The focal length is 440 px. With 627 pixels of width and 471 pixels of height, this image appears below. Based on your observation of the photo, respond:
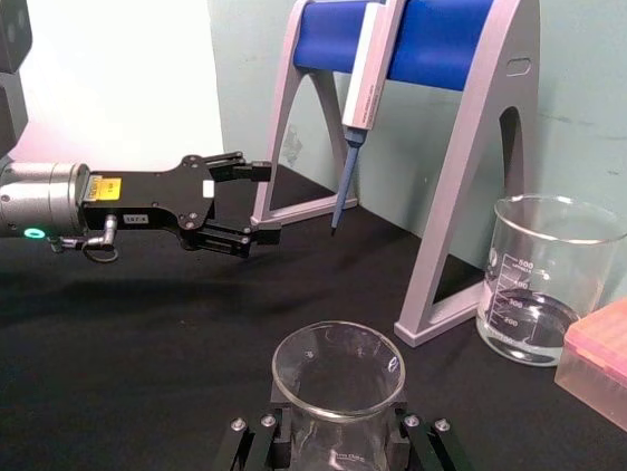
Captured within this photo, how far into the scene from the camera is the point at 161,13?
0.929 m

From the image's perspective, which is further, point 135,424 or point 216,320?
point 216,320

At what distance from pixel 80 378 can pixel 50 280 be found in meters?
0.175

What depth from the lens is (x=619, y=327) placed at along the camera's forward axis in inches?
12.27

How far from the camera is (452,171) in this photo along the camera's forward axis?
333 mm

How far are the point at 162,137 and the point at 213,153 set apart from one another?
0.422 feet

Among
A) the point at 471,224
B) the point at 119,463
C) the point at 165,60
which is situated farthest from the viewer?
the point at 165,60

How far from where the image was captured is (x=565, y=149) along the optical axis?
38.2cm

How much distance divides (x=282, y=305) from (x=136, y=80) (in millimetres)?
757

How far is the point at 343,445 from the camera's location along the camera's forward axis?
137 millimetres

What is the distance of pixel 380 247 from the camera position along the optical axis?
53.8cm

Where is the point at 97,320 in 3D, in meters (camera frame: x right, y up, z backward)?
(-0.200, -0.079, -0.404)

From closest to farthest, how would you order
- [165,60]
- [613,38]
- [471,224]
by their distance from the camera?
1. [613,38]
2. [471,224]
3. [165,60]

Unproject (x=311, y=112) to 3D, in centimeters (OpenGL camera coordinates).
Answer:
(-0.3, 20.0, -71.7)

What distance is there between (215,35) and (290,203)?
0.528m

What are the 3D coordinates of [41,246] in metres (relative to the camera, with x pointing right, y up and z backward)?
(-0.334, -0.013, -0.538)

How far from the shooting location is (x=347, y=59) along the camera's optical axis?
1.440ft

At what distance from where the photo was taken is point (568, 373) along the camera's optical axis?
32.1 centimetres

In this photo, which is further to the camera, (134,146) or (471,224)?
(134,146)

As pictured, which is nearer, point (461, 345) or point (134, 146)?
point (461, 345)

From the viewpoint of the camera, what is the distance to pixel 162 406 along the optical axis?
31.3 centimetres

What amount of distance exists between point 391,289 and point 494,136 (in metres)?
0.181

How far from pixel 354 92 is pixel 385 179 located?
0.741ft
